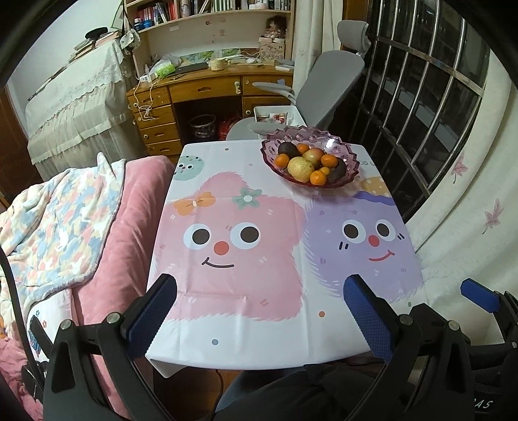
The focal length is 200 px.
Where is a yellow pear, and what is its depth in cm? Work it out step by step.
Position in the image: (301, 168)
Opposite edges: (288, 162), (310, 174)
Apparent span = √((310 − 288)² + (174 − 162)²) = 25 px
Actual span ≈ 6.1 cm
Depth = focal length × actual span / apparent span = 200 × 6.1 / 25 = 48.8 cm
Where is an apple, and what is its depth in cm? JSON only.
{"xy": [314, 154], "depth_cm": 51.1}
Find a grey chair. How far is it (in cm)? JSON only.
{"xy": [327, 84], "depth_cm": 67.4}
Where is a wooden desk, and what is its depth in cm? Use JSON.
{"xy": [201, 91], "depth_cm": 107.4}
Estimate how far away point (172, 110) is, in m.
1.160
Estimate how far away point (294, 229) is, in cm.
45.3
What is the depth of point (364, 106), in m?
0.756
